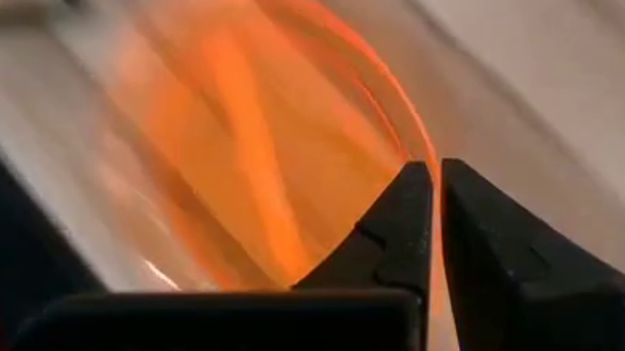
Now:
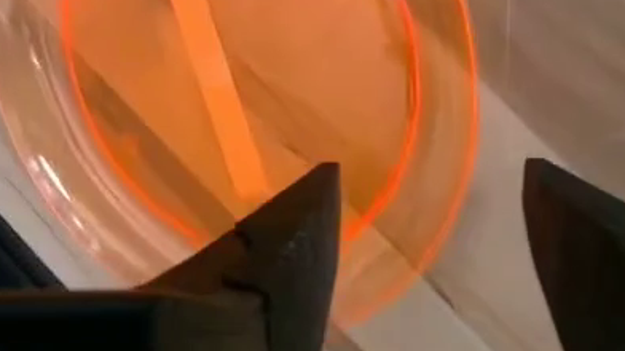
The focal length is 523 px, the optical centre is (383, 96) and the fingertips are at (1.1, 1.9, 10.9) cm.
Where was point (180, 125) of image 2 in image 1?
[241, 219]
